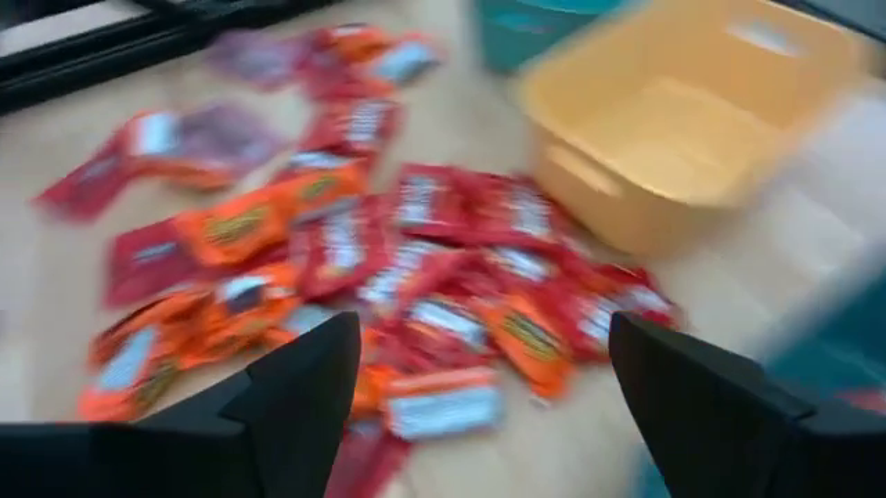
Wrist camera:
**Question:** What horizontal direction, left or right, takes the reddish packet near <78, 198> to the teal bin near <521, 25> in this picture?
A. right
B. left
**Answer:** A.

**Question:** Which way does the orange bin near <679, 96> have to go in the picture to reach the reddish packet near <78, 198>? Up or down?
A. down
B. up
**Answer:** A.

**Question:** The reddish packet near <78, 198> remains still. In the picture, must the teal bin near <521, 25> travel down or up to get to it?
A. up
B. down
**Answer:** B.

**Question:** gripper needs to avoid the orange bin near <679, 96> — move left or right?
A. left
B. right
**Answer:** A.

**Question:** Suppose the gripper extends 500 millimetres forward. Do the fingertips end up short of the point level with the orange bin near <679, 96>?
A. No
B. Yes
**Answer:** A.

